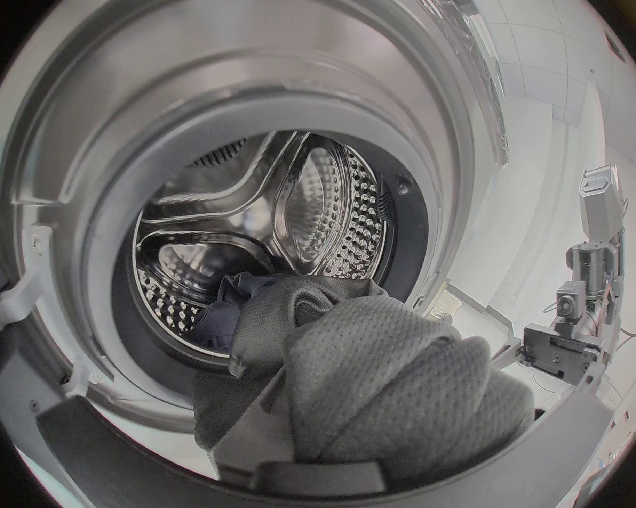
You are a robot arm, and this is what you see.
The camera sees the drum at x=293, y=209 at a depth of thirty-nine centimetres.
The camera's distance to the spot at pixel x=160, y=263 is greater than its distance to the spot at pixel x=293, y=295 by twenty centimetres.
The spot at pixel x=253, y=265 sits forty-one centimetres from the camera.
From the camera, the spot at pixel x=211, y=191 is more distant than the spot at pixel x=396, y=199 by thirteen centimetres.
